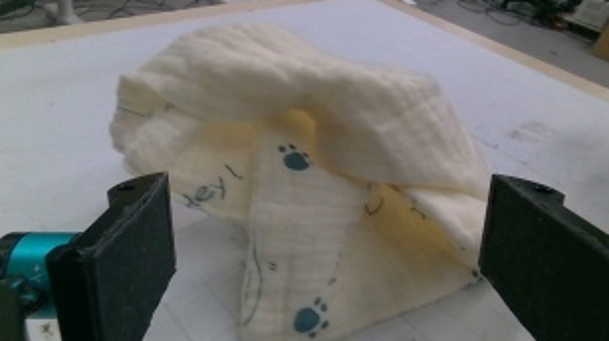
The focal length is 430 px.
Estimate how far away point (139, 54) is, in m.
0.346
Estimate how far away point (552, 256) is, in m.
0.077
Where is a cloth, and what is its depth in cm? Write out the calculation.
Position in the image: (310, 199)
Edge pixels: (218, 28), (404, 309)
Span in pixels = sqrt((404 - 218)**2 + (309 - 28)**2) = 337 px
Actual span ~ 14.5 cm
Depth = focal length * actual span / span in pixels = 430 * 14.5 / 337 = 18.5 cm
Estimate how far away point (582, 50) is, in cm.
269.0
